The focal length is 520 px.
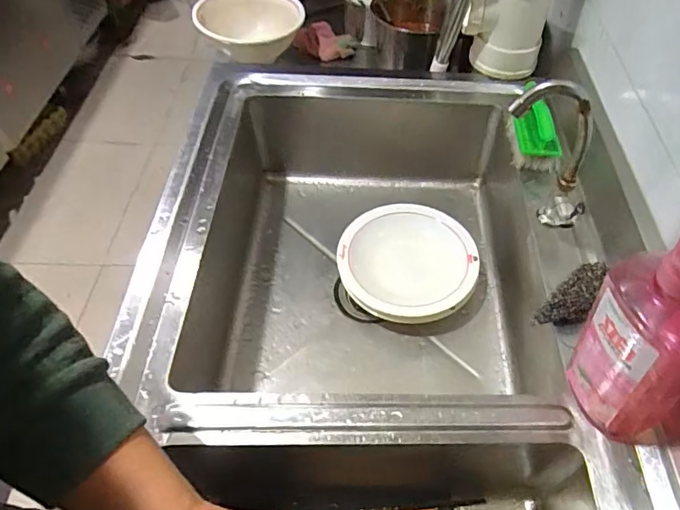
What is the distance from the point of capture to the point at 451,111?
0.826 m

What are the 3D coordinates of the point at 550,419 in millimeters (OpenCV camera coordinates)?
(208, 163, 486)

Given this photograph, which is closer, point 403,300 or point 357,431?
point 357,431

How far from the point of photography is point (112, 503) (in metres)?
0.354

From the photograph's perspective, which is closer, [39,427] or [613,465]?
[39,427]

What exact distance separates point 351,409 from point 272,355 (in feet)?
0.850

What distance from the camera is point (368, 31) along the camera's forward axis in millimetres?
999

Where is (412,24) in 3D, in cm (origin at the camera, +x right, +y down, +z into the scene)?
(14.8, -46.5, 103.4)

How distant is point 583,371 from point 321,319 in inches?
16.30

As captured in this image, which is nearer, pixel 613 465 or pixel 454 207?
pixel 613 465

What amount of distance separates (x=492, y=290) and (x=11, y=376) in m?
0.624

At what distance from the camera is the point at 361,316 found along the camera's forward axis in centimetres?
77.8

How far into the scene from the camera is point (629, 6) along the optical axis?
67.2 cm

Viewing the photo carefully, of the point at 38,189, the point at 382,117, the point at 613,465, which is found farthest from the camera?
the point at 38,189

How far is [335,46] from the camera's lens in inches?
40.76

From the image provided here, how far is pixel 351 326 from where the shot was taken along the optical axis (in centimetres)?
78.3

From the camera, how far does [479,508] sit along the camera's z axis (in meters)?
0.599

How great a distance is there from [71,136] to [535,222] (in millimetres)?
2027

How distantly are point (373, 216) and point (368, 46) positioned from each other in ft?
1.366

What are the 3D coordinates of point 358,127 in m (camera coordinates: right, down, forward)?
(0.034, -0.219, 0.889)

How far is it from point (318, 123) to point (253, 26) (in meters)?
0.328

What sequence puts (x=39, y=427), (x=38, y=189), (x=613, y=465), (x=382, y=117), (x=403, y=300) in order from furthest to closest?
(x=38, y=189) > (x=382, y=117) > (x=403, y=300) > (x=613, y=465) > (x=39, y=427)

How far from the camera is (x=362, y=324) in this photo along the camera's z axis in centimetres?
78.1
